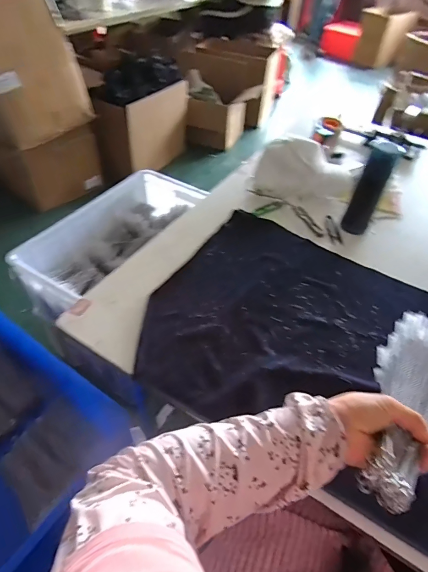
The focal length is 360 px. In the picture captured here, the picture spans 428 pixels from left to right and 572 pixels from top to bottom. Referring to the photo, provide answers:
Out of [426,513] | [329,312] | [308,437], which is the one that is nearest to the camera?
[308,437]

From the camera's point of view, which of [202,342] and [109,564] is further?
[202,342]

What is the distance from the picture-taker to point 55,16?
1470 mm

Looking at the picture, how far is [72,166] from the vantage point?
188.3 cm

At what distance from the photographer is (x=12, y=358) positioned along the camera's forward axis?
0.959 metres

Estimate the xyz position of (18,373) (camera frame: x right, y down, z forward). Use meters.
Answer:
(-0.517, 0.230, 0.951)

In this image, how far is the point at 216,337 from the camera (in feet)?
2.052

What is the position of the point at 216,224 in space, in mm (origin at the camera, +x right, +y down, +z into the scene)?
(7, -143, 839)

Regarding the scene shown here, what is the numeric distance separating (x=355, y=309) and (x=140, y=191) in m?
0.974

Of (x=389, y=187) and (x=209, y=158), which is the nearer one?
(x=389, y=187)

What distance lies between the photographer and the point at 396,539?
44.0 cm

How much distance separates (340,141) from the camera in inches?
46.60

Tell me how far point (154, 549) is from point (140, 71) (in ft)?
6.690

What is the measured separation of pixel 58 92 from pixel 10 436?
139.3cm

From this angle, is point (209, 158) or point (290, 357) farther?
point (209, 158)

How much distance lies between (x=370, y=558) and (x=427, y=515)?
0.099m

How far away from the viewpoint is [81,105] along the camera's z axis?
5.583 feet

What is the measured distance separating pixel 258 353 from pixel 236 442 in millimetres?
285

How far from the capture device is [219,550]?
0.470 m

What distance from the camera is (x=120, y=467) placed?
0.306 meters

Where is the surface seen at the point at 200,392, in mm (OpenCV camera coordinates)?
(-21, 164, 556)

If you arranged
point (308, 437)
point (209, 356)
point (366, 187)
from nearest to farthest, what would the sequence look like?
point (308, 437), point (209, 356), point (366, 187)

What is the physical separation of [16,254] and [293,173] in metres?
0.773
